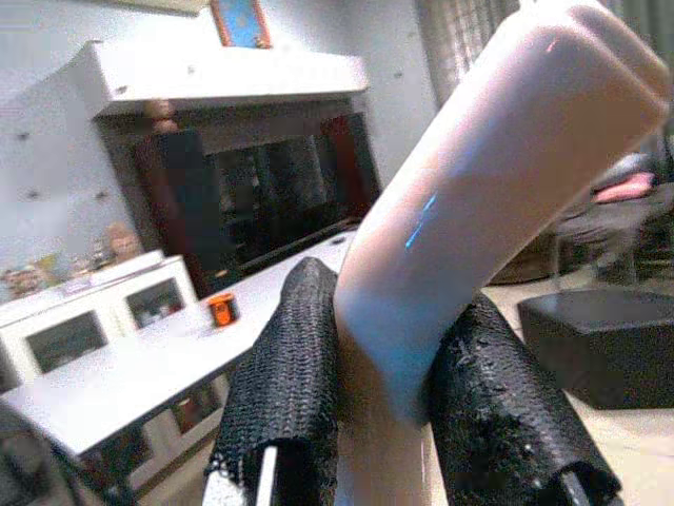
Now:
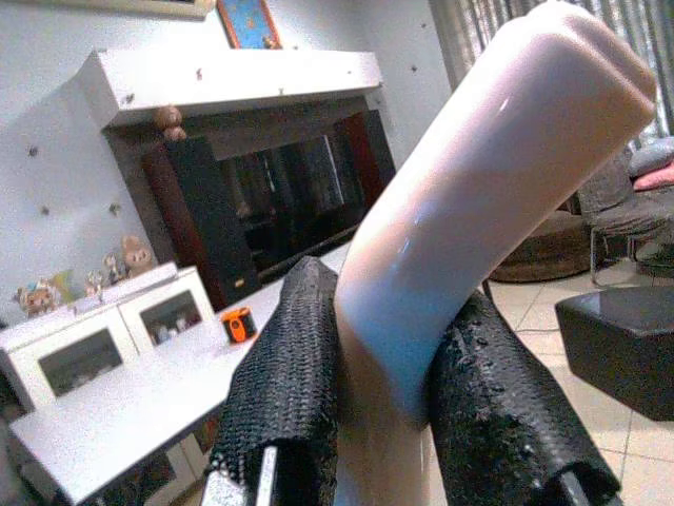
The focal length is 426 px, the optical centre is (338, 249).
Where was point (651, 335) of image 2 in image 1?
[596, 332]
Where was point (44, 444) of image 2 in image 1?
[35, 413]
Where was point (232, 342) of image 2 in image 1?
[216, 325]
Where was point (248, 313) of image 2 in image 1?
[232, 298]
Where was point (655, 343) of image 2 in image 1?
[601, 339]
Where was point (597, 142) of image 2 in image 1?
on the gripper
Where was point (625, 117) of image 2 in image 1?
on the gripper
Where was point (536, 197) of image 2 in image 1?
on the gripper
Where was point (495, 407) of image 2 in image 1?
on the gripper
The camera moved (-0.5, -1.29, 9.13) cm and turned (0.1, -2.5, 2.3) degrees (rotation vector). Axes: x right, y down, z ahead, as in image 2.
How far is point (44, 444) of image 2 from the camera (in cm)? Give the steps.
Same point in image 1: (35, 413)
Lens distortion: small
Corrected for the turn = (35, 413) rotated by (-0.1, 2.5, -2.3) degrees = (69, 420)
Disparity in x = 69 - 44 = 25 px
Pixels from centre = 69 - 338 = -269 px
Depth = (focal length * move right - pixels from centre * move ahead) / disparity = (426 * (-0.5) - (-269) * 9.13) / 25 = (-213 - (-2455.97)) / 25 = 2242.97 / 25 = 89.7 cm
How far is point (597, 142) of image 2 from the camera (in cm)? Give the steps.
Same point in image 1: it moves with the camera, so can't triangulate
Estimated depth: about 6.2 cm
